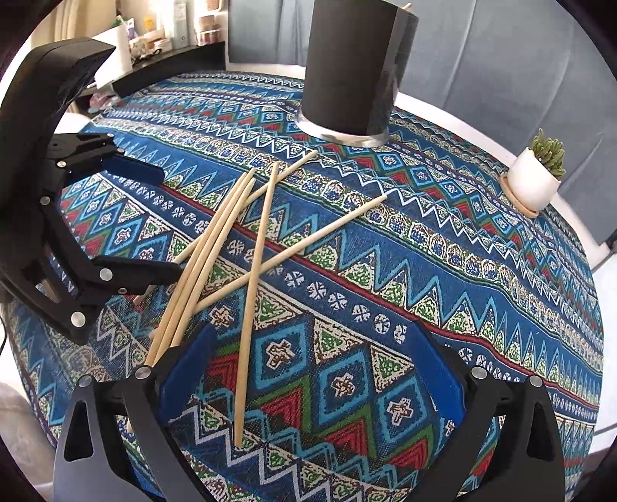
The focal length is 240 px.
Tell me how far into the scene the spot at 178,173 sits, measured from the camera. 0.183 metres.
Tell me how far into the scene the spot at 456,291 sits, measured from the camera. 0.144 metres.
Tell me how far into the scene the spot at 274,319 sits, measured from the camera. 0.124 metres.
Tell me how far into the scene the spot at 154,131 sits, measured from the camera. 0.228 metres.
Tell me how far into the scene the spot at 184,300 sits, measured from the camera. 0.117 metres.
